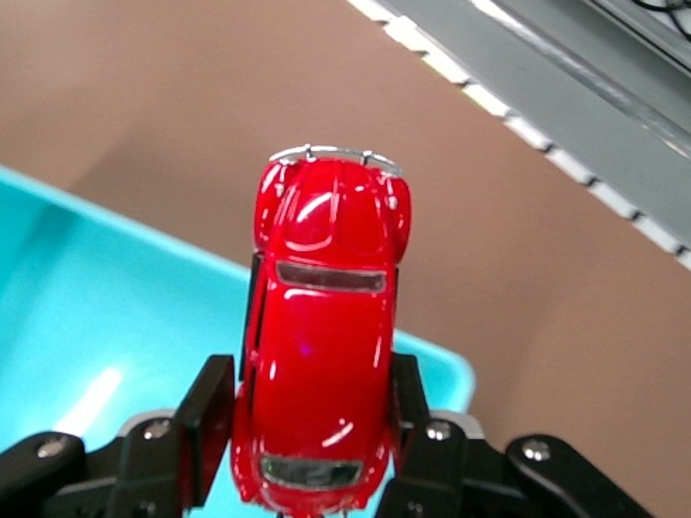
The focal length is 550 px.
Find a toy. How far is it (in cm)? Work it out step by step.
Location: (310, 453)
Opposite edges: (244, 327), (392, 340)
Span in the image = sqrt((392 - 244)**2 + (340 - 327)**2) = 149 px
Real span ~ 3.8 cm
Distance = focal length * real span / span in the image = 550 * 3.8 / 149 = 14.0 cm
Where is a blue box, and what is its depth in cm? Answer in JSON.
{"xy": [50, 312], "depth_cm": 38.5}
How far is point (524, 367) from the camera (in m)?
0.376
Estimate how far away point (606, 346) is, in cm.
37.8
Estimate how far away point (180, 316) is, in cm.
38.3
